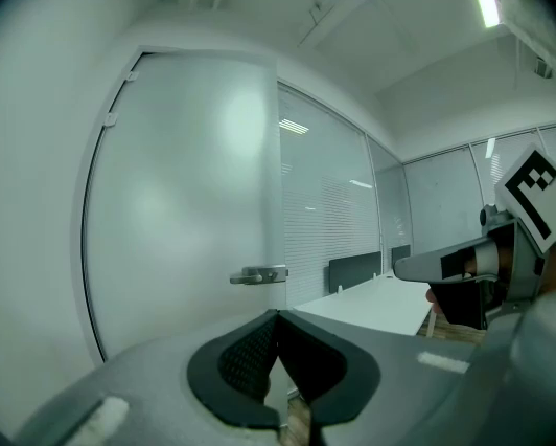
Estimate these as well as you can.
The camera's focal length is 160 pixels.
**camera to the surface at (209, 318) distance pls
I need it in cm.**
59.5 centimeters

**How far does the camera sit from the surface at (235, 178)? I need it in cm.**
75.3 centimeters

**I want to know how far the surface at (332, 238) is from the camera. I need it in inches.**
41.5 inches

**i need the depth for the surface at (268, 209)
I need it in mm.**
816 millimeters

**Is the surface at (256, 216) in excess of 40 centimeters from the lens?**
yes

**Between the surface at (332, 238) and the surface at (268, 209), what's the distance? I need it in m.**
0.519 meters

